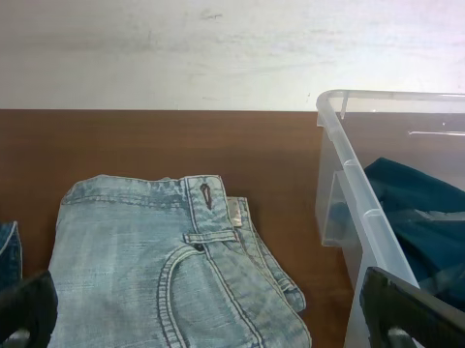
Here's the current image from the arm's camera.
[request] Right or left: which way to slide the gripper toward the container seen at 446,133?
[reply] Easy: right.
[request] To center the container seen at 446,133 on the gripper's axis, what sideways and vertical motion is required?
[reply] You'd move 24.1cm to the right and 3.0cm down.
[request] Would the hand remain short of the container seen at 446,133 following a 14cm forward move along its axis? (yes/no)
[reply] Yes
